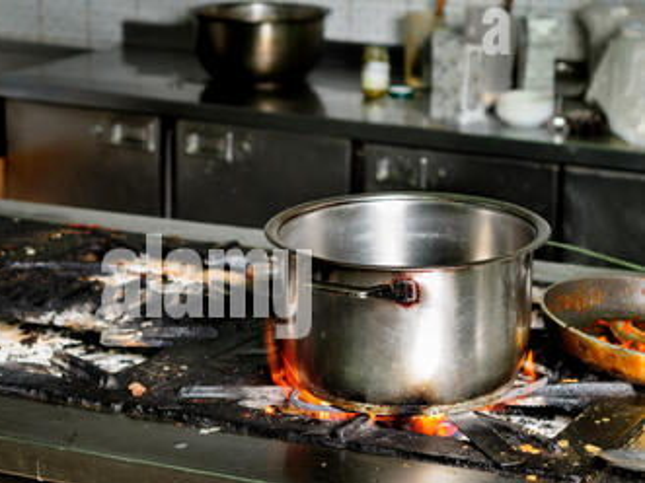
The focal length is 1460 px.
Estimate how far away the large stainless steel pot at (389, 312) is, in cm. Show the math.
Opposite edges: (264, 236), (550, 236)
Actual size: about 36.6 cm
Size in pixels = 550 - 264 = 286 px
Distance = focal length * actual size / size in pixels = 1460 * 36.6 / 286 = 186.8 cm
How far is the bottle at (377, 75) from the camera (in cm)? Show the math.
Opposite edges: (375, 45), (375, 99)
Actual size: about 16.2 cm
Size in pixels = 99 - 45 = 54 px
Distance = focal length * actual size / size in pixels = 1460 * 16.2 / 54 = 438.0 cm
